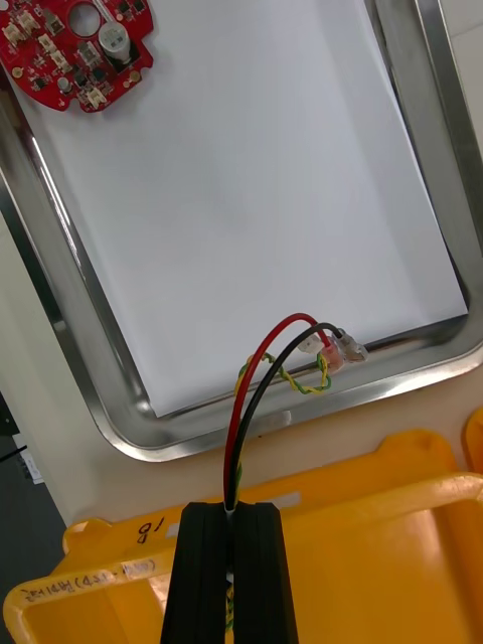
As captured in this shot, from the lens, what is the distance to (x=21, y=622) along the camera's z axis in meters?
0.245

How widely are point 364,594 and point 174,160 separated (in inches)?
13.11

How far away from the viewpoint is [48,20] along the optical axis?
22.6 cm

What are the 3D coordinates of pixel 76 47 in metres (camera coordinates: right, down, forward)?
(-0.091, -0.160, 0.229)

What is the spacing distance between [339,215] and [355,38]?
97 millimetres

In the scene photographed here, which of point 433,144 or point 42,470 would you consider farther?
point 42,470

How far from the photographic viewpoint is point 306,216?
0.796 ft

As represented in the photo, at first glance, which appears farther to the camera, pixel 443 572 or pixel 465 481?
pixel 443 572

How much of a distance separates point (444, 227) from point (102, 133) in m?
0.215

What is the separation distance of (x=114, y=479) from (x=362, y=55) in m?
0.324

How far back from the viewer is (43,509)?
1.040ft

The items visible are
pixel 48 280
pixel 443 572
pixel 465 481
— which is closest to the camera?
pixel 465 481

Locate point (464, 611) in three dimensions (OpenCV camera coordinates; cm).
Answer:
(16.8, 21.0, 28.5)

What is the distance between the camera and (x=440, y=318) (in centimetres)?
24.1

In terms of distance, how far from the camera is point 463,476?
7.79 inches

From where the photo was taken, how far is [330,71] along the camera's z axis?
226mm

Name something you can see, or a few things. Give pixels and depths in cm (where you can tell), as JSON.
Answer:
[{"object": "bin", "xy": [382, 503], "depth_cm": 20.6}, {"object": "cable", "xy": [251, 404]}]

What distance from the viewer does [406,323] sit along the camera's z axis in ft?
0.809
